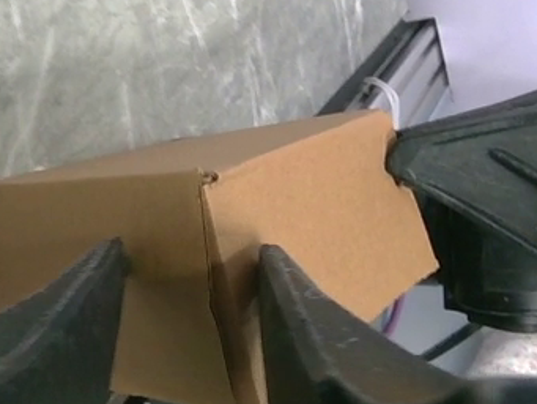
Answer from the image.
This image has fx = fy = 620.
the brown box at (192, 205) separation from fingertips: 15 millimeters
